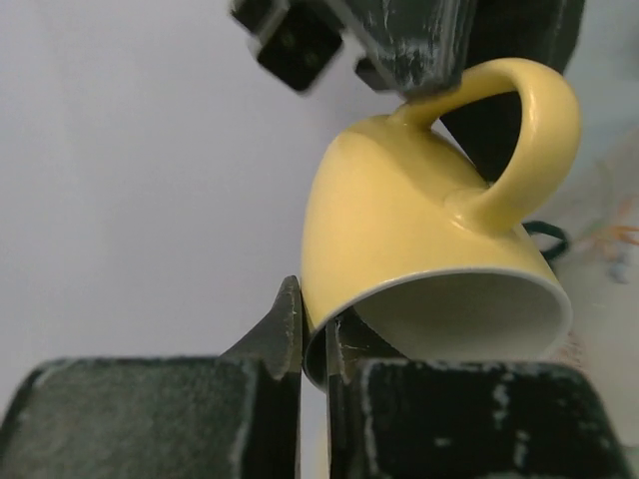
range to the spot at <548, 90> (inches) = 3.2
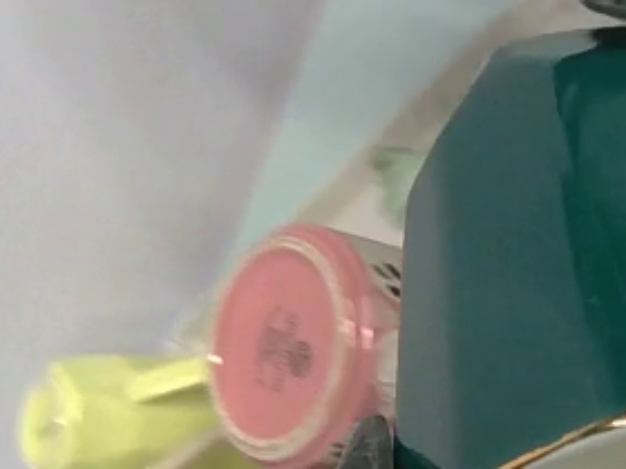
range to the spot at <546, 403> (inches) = 3.8
